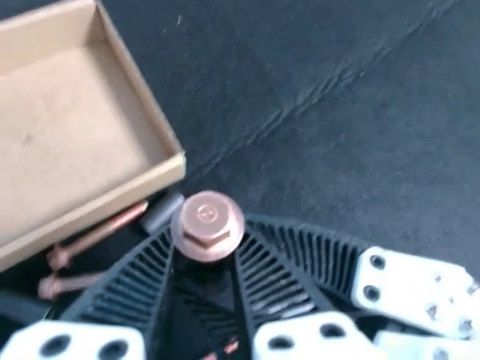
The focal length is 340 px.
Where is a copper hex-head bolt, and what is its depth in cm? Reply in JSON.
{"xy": [207, 222], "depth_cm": 10.1}
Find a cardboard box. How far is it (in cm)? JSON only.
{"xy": [105, 203], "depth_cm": 22.0}
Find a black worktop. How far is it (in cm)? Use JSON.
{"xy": [338, 112], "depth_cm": 30.8}
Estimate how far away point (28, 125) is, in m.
0.254
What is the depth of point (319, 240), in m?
0.121
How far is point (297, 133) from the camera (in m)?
0.295
